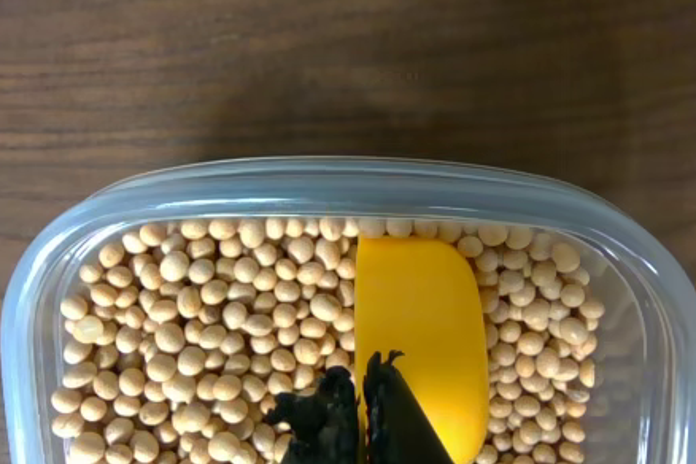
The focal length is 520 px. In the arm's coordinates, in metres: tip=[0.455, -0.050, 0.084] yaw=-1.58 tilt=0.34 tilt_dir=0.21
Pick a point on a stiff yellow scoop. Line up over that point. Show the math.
Stiff yellow scoop: at (417, 290)
Where the gripper would land: (357, 354)
Error right in the image ≈ 0.014 m
Error up in the image ≈ 0.019 m
Image right, in the arm's axes = (cos(yaw), sin(yaw)) = (cos(-1.58), sin(-1.58)) = (-0.009, -1.000)
Image up, in the arm's axes = (-sin(yaw), cos(yaw)) = (1.000, -0.009)
Move = error right × image right + error up × image up = 0.014 × (-0.009, -1.000) + 0.019 × (1.000, -0.009) = (0.019, -0.014) m
New position = tip + move = (0.455, -0.050) + (0.019, -0.014) = (0.474, -0.064) m
Distance to move = √(0.019² + (-0.014)²) = 0.024 m
Lined up to begin with (within 0.02 m)? 0.024 ≥ 0.02, so no
